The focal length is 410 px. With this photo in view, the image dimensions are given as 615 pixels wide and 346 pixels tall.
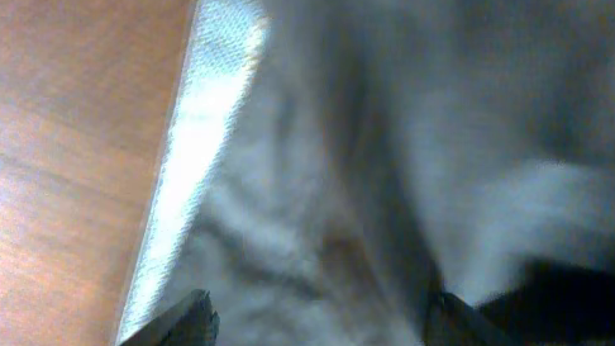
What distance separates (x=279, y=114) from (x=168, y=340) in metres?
0.078

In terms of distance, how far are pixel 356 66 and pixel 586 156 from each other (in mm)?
82

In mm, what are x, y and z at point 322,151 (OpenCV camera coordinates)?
(5, -7, 134)

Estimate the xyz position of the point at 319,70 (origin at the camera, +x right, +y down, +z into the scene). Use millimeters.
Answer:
(4, -33, 132)

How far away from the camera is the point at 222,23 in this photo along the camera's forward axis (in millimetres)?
129

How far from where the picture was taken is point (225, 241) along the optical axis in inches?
5.37

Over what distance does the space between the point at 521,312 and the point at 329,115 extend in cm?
9.2

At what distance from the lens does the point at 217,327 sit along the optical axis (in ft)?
0.451

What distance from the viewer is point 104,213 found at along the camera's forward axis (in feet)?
0.442

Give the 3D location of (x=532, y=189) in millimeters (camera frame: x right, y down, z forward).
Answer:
(75, 5, 134)

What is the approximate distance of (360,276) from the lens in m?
0.137

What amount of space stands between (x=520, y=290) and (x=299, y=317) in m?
0.075

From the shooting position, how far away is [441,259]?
0.447 ft

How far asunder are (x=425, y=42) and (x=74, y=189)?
0.123 meters

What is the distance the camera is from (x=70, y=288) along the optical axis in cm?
13.7

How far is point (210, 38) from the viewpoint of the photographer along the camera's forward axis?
0.426 feet

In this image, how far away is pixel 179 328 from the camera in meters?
0.077

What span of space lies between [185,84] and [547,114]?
11.9 centimetres
